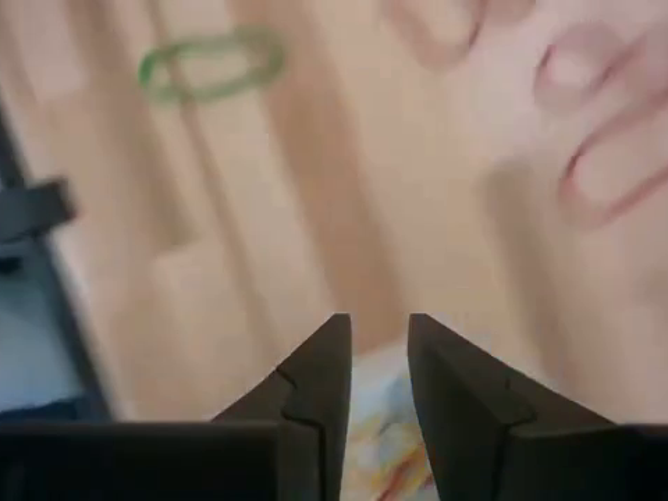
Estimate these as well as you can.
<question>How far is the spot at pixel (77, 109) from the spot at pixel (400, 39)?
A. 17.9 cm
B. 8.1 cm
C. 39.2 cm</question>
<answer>A. 17.9 cm</answer>
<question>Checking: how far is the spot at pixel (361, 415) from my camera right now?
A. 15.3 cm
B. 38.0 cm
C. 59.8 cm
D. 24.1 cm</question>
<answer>D. 24.1 cm</answer>
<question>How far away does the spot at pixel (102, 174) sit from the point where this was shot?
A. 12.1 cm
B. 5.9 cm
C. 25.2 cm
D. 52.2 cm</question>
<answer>C. 25.2 cm</answer>
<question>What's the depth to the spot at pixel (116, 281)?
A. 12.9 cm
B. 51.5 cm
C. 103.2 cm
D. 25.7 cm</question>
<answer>D. 25.7 cm</answer>
